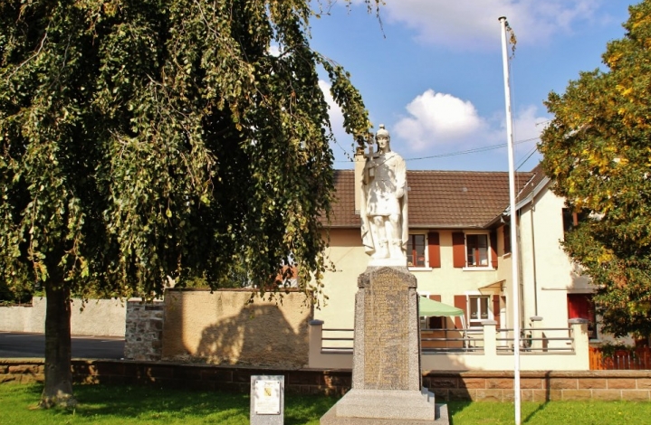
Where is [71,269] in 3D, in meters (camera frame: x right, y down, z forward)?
(-3.69, 0.84, 9.37)

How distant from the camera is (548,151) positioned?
58.0 ft

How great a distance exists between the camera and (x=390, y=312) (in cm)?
988

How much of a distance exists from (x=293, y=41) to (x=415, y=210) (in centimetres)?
1711

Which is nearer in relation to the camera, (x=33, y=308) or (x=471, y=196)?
(x=471, y=196)

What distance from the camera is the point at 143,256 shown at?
8.81 m

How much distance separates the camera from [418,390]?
31.3 ft

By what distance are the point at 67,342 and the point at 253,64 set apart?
6.15 m

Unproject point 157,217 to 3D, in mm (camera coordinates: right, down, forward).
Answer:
(-2298, 68, 8786)

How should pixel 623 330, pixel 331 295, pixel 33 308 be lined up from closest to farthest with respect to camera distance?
pixel 623 330 → pixel 331 295 → pixel 33 308

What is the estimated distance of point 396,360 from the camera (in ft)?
31.8

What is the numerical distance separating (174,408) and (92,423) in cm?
193

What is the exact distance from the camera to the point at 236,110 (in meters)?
9.18

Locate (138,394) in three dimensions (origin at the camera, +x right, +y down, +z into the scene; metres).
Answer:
(-3.91, 3.80, 13.43)

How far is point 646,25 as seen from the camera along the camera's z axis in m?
15.4

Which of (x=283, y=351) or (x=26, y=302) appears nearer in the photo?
(x=283, y=351)

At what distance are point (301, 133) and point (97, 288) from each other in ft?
19.0

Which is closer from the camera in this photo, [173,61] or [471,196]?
[173,61]

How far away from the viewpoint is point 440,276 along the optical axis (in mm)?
26301

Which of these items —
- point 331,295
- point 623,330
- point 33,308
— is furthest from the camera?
point 33,308

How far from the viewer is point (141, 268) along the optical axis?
9.15 m

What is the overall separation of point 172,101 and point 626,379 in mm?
10228

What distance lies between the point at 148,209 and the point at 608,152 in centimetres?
1158
